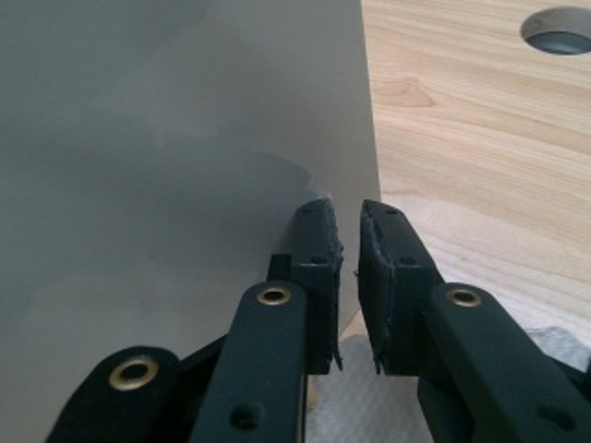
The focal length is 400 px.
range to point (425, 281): 7.6 centimetres
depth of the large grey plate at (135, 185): 8.0 centimetres
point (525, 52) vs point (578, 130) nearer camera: Point (578, 130)
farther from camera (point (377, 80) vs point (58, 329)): Point (377, 80)
